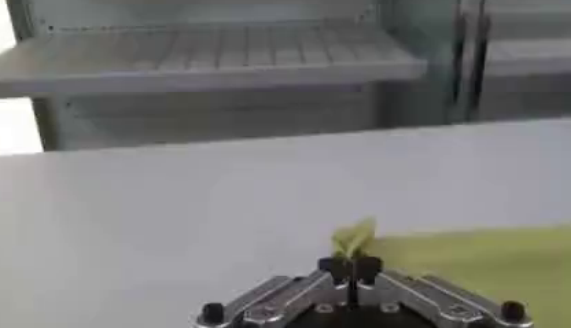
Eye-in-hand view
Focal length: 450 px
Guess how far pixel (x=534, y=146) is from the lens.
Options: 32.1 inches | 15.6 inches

15.6 inches

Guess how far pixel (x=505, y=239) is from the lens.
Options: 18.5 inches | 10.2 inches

10.2 inches

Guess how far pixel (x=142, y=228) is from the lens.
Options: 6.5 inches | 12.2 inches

12.2 inches

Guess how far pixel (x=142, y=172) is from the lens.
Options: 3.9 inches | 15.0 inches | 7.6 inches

15.0 inches

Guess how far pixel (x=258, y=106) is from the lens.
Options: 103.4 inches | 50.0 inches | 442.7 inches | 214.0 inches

50.0 inches

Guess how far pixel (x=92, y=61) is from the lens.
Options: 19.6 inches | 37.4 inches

37.4 inches

